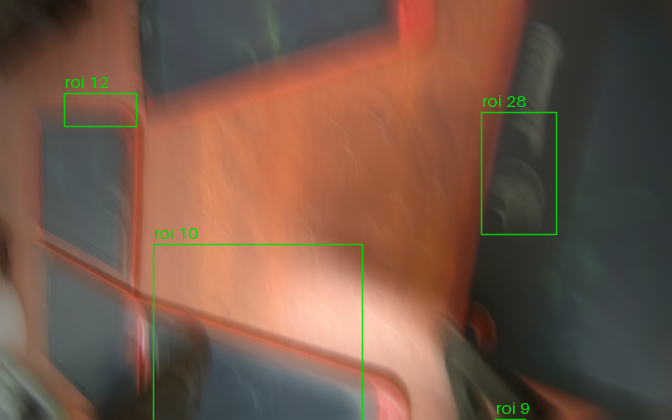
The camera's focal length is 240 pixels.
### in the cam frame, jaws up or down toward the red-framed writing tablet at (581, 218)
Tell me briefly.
Move the hand up.

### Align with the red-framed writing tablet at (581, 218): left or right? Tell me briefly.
I'd say right.

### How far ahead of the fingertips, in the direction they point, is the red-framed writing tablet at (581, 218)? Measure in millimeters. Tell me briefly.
14 mm in the pointing direction.

